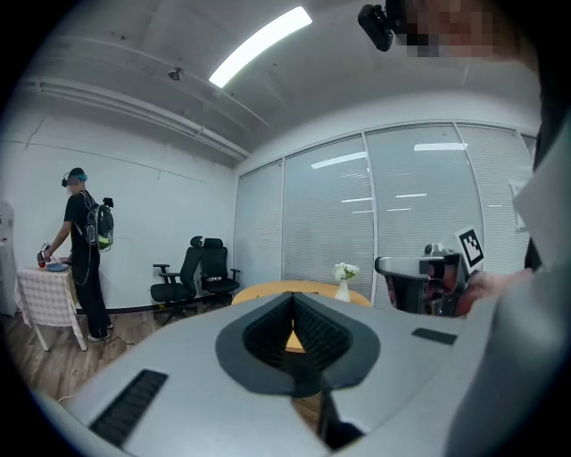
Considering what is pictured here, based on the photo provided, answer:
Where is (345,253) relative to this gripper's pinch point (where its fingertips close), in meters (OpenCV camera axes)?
(0.568, 0.209, 1.159)

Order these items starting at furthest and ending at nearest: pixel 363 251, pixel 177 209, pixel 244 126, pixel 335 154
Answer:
pixel 244 126 > pixel 177 209 > pixel 335 154 > pixel 363 251

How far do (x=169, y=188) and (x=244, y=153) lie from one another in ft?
4.622

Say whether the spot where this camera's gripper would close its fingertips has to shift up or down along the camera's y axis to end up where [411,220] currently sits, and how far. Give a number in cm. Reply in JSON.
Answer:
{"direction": "up", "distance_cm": 12.0}

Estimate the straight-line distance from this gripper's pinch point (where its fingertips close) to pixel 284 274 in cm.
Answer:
166.6

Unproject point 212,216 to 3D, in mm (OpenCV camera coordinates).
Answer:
(-1358, -203, 2252)

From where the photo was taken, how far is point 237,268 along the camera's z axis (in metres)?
2.236

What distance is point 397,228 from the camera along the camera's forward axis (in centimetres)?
100.4

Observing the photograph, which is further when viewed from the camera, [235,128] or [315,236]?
[235,128]

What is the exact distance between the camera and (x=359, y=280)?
1155 millimetres

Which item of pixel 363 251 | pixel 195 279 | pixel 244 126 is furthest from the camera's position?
pixel 244 126

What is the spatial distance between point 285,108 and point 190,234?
272.2cm

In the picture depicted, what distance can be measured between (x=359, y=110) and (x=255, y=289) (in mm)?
2300

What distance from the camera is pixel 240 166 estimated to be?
247.1 centimetres

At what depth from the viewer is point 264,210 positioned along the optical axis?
6.479ft

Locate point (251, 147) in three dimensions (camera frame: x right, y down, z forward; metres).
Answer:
(-0.713, -1.558, 2.351)

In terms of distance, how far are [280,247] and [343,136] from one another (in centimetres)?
158.1

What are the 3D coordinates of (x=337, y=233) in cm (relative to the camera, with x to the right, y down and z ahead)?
(51.2, 5.9, 133.6)

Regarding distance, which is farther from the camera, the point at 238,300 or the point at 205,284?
the point at 205,284

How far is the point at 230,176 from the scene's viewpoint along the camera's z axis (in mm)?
2581

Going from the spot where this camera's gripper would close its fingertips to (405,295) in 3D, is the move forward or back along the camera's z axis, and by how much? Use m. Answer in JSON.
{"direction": "forward", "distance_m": 0.052}

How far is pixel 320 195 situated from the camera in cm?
148.3

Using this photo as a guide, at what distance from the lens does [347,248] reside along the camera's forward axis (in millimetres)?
1265

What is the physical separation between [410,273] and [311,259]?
4.507ft

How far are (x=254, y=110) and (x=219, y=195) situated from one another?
71.69 inches

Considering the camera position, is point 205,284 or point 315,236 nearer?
point 315,236

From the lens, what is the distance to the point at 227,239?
8.058ft
